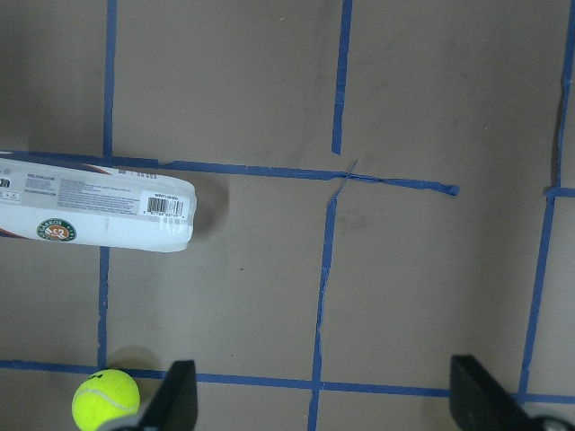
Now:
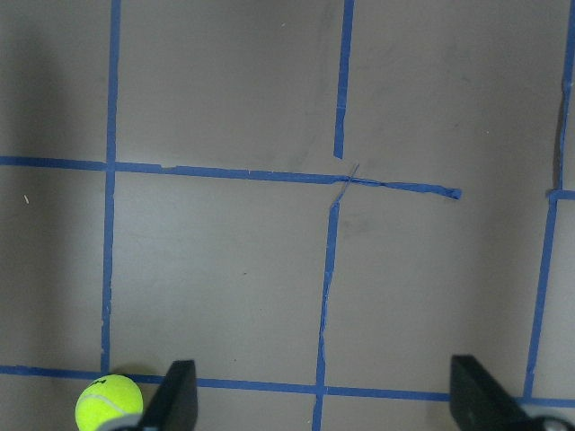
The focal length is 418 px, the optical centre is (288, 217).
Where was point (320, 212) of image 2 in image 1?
[317, 208]
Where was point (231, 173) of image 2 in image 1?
[228, 169]
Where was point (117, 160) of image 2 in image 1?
[113, 154]
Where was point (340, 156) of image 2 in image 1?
[338, 152]
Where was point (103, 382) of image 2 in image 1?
[100, 376]
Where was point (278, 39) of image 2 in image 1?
[276, 33]
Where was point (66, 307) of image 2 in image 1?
[62, 302]
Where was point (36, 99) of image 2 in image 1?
[32, 92]
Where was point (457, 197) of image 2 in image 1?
[455, 193]
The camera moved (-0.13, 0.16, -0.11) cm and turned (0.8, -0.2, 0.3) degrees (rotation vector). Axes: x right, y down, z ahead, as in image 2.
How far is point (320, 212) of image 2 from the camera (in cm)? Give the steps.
Same point in image 1: (317, 208)
Lens distortion: small
Without the rotation = (317, 208) rotated by (-0.8, 0.2, -0.3) degrees = (318, 214)
Disparity in x = 318 − 320 = -2 px, too small to triangulate
Estimated depth ≈ 45.4 cm
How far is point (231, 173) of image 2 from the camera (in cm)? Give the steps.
Same point in image 1: (228, 169)
Lens distortion: small
Without the rotation = (228, 169) rotated by (-0.8, 0.2, -0.3) degrees = (229, 175)
Disparity in x = 229 − 231 = -2 px, too small to triangulate
Estimated depth ≈ 45.0 cm
